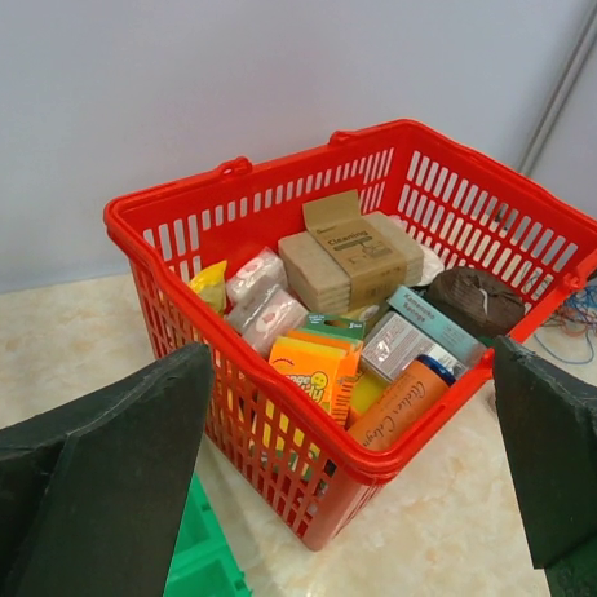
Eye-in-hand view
How far do the fingertips need to slide left or right to match up with the green compartment tray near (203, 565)?
Answer: 109 mm left
